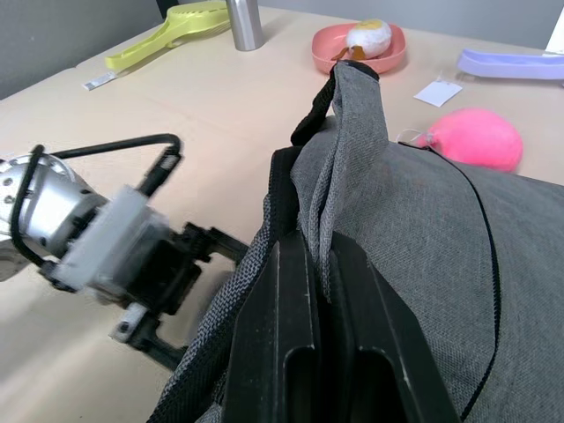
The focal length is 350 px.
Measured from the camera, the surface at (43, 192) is 0.198 m away.
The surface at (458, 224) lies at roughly 0.133 m from the camera.
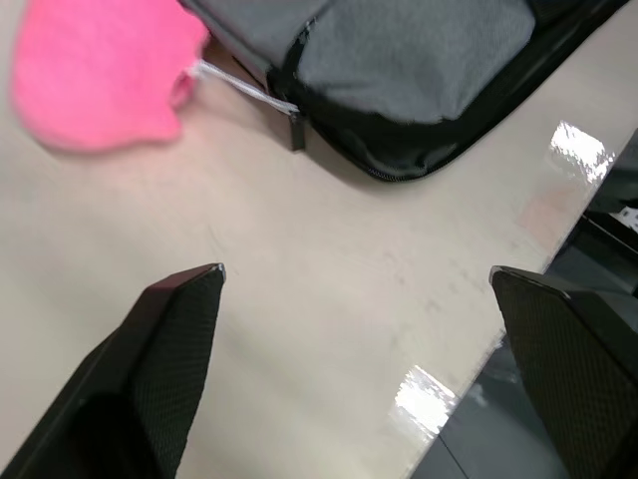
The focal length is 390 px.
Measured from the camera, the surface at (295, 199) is 0.200 m away.
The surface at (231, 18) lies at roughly 0.200 m from the camera.
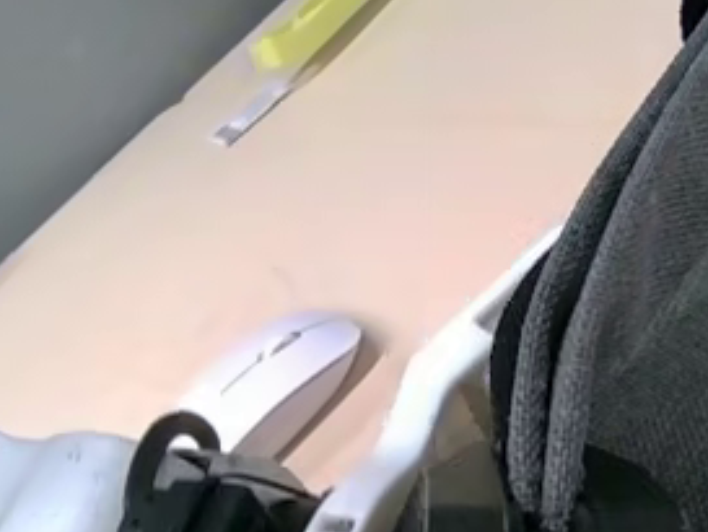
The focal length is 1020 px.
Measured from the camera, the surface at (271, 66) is 0.641 m away.
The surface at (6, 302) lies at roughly 0.654 m from the camera.
